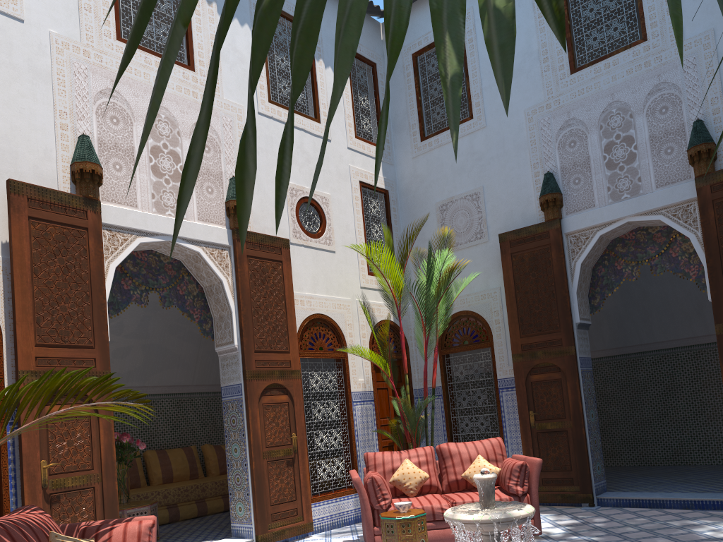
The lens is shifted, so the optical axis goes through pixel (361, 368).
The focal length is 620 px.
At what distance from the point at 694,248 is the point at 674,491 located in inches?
79.9

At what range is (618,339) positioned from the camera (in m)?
7.40

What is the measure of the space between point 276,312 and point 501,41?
13.0 feet

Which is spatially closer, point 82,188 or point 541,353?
point 82,188

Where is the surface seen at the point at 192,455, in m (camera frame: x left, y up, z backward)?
(1.86, -0.96, -6.81)

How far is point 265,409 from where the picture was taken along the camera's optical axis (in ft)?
16.1

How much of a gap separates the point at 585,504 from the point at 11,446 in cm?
438

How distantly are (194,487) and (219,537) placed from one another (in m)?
1.36

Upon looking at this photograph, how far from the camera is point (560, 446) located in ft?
17.7

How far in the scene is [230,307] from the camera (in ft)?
15.9

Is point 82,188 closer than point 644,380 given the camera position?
Yes

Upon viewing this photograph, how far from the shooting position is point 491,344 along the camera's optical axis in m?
5.95

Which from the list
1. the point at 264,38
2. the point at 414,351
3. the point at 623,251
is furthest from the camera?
the point at 414,351

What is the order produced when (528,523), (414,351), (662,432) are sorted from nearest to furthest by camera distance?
(528,523) → (414,351) → (662,432)

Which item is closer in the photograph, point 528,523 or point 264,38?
point 264,38

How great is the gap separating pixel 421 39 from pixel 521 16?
115 cm

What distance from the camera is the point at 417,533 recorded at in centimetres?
381

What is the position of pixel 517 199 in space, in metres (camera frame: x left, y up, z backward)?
(-1.46, 1.58, -5.76)

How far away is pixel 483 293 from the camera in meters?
6.01

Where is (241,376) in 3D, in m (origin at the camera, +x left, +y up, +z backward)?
(0.94, -0.06, -4.83)

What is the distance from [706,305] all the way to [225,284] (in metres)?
5.21

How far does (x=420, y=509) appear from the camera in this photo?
4.02 meters

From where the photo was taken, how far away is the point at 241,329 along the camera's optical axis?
4.83 metres
